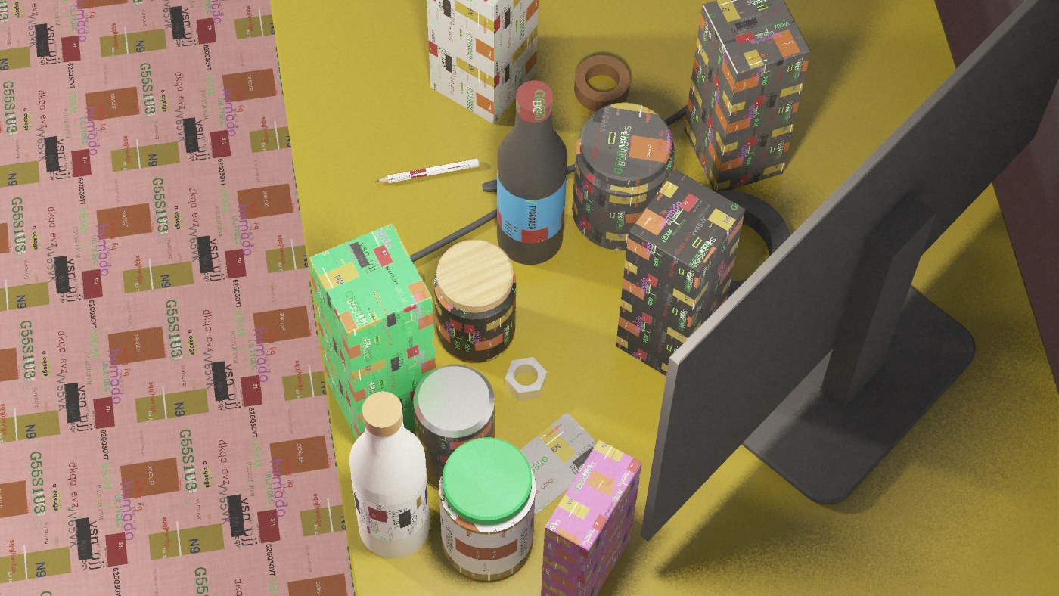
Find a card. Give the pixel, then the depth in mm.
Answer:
[557, 458], 1883 mm

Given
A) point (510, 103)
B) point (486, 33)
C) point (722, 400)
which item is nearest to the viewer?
point (722, 400)

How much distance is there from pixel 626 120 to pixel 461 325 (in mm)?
230

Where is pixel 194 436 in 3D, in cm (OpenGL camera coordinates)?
(-44.4, -18.3, -290.2)

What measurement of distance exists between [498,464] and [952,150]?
0.435 meters

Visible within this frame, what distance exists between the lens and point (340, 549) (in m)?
2.831

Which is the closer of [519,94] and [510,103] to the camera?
[519,94]

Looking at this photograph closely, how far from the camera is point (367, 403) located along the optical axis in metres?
1.651

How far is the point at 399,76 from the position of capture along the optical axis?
2065 mm

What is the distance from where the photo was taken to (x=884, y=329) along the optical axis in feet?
5.968

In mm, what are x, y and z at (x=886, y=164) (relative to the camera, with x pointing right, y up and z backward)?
(256, 96, -1572)

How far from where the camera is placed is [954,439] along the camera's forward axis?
6.227 ft

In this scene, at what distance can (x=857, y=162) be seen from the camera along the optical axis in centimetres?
202.9

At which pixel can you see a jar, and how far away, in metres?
(619, 171), 1.875 metres

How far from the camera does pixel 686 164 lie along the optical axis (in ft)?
6.643

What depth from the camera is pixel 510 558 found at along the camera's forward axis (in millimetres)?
1794

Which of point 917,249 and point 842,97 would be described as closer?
point 917,249

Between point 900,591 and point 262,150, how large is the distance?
1523mm

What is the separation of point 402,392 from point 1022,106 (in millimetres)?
567
